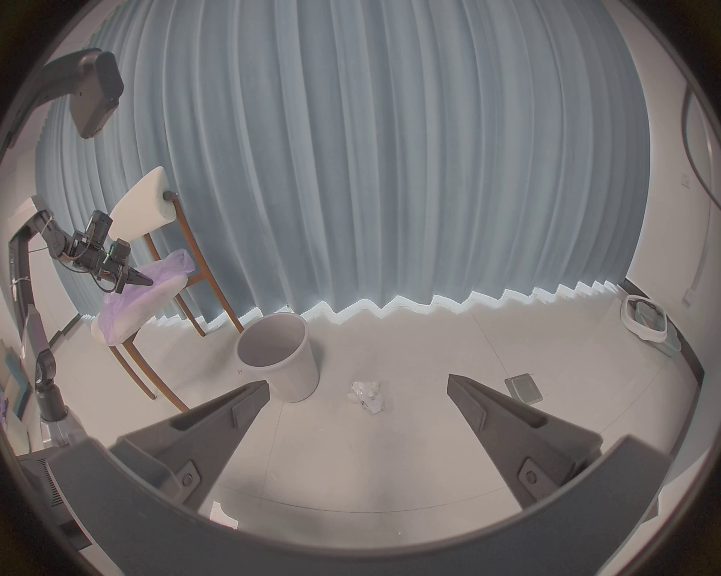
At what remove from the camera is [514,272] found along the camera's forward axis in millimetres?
839

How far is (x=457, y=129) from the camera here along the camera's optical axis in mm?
517

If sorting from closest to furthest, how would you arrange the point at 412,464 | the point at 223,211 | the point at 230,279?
the point at 412,464, the point at 223,211, the point at 230,279

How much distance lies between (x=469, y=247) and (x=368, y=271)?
0.46 meters

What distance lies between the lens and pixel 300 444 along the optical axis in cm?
46.3

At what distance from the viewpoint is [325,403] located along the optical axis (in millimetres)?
581

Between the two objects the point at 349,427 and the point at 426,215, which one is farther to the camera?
the point at 426,215

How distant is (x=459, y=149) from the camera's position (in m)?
0.56

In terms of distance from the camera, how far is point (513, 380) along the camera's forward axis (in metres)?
0.56

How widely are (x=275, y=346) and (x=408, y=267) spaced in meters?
0.64

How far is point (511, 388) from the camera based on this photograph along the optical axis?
0.53 metres

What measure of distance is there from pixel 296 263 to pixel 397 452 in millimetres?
782

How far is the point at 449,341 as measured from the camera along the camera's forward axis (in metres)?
0.76

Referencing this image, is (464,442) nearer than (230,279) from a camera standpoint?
Yes

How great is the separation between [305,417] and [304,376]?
0.480 ft

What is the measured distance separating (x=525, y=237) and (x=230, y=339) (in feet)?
4.96

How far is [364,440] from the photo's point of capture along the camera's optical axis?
473mm

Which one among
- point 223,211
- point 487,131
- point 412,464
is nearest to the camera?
point 412,464

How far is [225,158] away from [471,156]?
0.91 m

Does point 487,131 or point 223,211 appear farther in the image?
point 223,211

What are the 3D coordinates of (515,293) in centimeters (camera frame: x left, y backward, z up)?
(-91.3, -97.0, -2.4)

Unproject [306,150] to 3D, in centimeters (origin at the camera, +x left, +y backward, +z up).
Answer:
(17.1, -53.4, 44.4)

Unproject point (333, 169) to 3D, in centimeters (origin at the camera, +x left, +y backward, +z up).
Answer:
(9.4, -62.9, 42.5)
